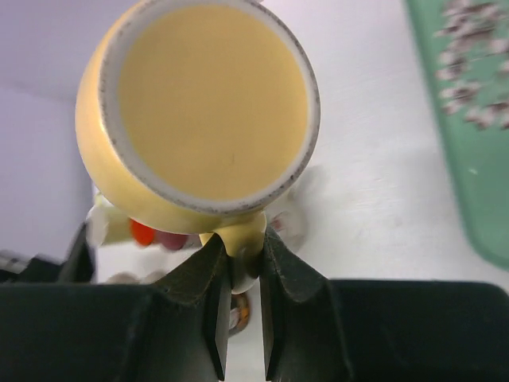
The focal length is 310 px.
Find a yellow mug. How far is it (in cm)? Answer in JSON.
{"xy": [199, 99], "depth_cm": 9.4}
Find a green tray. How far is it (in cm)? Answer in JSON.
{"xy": [462, 35], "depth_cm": 34.6}
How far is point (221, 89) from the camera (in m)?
0.10
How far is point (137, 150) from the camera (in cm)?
8.5
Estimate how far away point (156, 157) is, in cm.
8.7
